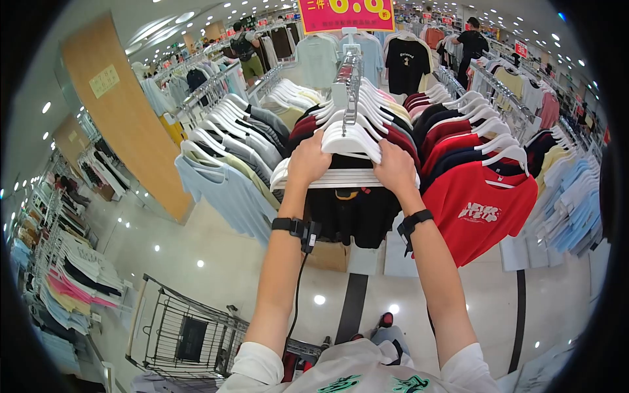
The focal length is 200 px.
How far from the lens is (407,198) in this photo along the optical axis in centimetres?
37.4

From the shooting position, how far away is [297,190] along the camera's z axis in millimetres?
392

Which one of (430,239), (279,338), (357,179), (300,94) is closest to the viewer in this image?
(279,338)

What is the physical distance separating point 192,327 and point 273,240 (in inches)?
32.76

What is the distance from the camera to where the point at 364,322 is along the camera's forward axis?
1163mm

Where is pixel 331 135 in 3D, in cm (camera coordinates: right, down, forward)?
(4.6, -11.8, 39.9)

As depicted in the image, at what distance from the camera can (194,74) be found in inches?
74.41

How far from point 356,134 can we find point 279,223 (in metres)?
0.235

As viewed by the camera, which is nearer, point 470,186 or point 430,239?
point 430,239

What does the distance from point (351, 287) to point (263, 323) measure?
1.210 meters

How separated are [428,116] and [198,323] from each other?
1.348 meters

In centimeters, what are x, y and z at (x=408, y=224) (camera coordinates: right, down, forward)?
(19.8, 6.2, 36.4)

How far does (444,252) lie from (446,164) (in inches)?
10.18

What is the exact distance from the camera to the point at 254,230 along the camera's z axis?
799 mm

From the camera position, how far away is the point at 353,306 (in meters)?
1.238

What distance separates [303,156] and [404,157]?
8.77 inches

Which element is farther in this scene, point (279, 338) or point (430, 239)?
point (430, 239)

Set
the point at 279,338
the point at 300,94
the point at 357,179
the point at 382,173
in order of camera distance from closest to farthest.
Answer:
the point at 279,338
the point at 382,173
the point at 357,179
the point at 300,94

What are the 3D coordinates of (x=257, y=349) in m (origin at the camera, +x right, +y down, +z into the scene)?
(-0.079, 0.239, 0.231)

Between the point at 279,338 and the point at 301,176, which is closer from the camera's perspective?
the point at 279,338

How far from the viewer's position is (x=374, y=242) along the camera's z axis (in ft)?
2.786

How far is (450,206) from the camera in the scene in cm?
50.2

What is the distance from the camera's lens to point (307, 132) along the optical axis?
1.865 ft
